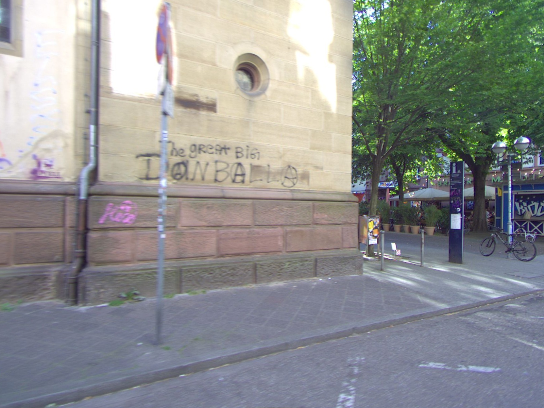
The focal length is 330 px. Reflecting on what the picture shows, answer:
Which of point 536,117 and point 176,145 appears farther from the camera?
point 536,117

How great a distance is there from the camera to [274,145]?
6.54 meters

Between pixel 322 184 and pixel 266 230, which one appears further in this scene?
pixel 322 184

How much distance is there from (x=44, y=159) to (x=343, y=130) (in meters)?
5.62

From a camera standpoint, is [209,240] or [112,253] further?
[209,240]

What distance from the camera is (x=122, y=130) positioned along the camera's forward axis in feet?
17.0

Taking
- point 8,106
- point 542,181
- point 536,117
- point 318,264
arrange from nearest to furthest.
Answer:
1. point 8,106
2. point 318,264
3. point 536,117
4. point 542,181

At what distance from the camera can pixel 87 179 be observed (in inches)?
209

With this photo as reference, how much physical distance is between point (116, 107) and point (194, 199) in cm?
179

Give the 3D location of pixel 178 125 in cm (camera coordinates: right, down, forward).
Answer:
(-156, -126, 563)

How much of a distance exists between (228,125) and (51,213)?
311 centimetres

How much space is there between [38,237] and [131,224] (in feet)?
4.36

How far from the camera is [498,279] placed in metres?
7.10

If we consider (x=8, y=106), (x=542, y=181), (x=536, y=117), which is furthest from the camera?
(x=542, y=181)

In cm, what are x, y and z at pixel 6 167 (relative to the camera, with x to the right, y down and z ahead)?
(-384, -50, 491)

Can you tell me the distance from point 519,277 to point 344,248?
400 centimetres

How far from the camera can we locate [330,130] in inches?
285

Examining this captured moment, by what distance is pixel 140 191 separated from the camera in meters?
5.24

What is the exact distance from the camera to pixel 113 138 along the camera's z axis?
514 cm

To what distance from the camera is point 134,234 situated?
17.0 ft

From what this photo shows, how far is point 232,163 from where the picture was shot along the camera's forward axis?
608cm

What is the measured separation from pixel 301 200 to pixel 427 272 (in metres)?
3.46

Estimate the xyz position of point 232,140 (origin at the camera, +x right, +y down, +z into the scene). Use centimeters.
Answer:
(-71, -111, 609)
